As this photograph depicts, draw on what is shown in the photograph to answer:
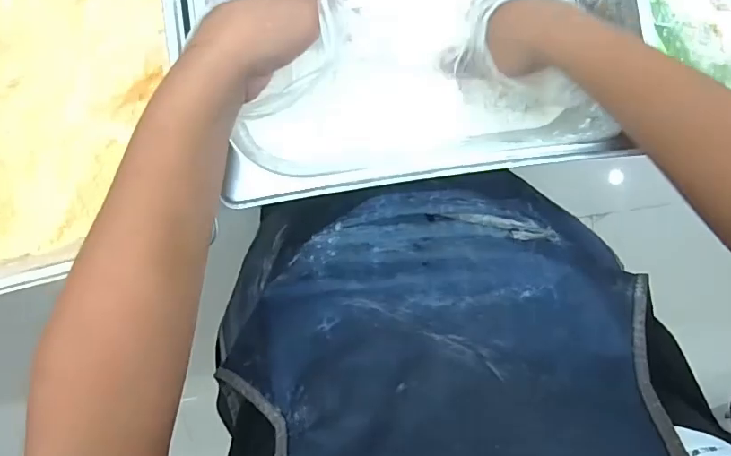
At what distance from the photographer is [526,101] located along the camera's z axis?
487mm

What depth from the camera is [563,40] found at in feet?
1.118

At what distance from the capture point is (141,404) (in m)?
0.258

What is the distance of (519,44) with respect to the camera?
1.219 feet

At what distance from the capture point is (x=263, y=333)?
350 millimetres

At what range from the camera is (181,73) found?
0.277 m

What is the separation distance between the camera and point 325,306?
0.337 m

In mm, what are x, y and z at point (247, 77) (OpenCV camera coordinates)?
(-65, -84, 292)

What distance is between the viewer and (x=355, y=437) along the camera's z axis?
0.823 feet

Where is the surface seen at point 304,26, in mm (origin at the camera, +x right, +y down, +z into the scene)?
(-34, -114, 294)

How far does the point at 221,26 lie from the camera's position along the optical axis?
27.9 centimetres

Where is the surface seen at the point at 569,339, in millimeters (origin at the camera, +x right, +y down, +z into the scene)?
(115, 61, 289)
